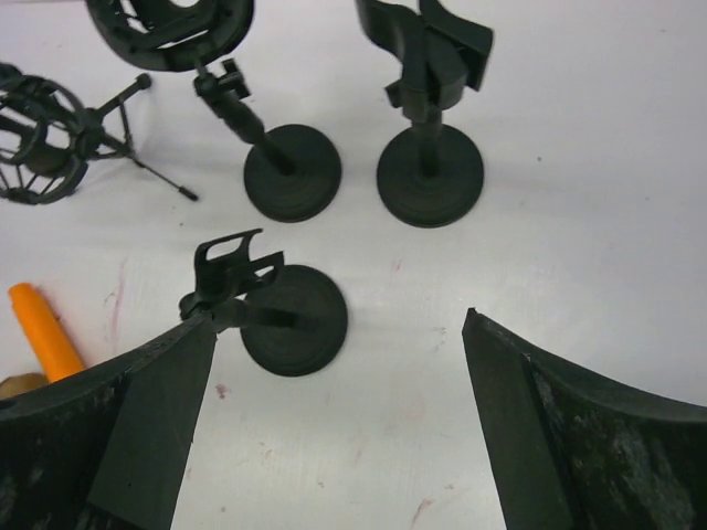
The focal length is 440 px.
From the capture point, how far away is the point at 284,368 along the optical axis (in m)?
0.44

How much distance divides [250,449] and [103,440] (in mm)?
395

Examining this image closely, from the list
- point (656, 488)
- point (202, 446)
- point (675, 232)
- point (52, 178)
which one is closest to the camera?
point (656, 488)

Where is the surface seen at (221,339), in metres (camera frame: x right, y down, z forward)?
(-0.146, 0.078, 0.468)

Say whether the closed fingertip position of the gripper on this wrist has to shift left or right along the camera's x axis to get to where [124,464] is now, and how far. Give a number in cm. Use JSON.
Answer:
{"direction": "left", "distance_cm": 4.4}

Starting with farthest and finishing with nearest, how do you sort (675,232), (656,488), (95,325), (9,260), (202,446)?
(9,260)
(95,325)
(202,446)
(675,232)
(656,488)

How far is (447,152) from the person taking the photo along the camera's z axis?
0.44 meters

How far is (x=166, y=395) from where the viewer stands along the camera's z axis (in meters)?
0.11

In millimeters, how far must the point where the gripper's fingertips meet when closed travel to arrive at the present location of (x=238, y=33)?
233

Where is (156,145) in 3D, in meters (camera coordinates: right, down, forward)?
(-0.242, -0.148, 0.520)

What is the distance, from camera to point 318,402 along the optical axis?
43.9 centimetres

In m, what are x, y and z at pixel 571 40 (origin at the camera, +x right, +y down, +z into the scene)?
(0.225, -0.238, 0.449)

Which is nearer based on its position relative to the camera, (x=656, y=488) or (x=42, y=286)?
(x=656, y=488)

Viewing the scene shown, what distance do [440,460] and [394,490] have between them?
52 mm

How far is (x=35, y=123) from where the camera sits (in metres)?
0.34

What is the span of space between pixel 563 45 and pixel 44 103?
481mm

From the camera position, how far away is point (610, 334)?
0.40 m

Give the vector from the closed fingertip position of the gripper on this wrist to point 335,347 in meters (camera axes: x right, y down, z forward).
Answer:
(-0.015, 0.060, 0.284)

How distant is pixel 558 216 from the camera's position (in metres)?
0.42

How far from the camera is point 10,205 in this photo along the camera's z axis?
0.55 metres

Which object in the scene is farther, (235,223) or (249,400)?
(235,223)

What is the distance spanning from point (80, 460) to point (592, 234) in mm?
443

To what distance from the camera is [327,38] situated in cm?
50.2

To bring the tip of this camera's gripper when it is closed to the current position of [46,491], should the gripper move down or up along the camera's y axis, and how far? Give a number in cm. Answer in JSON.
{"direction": "down", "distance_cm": 1.7}

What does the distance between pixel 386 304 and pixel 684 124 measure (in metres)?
0.34

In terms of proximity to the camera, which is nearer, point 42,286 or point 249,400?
point 249,400

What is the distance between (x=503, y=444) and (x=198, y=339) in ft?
0.30
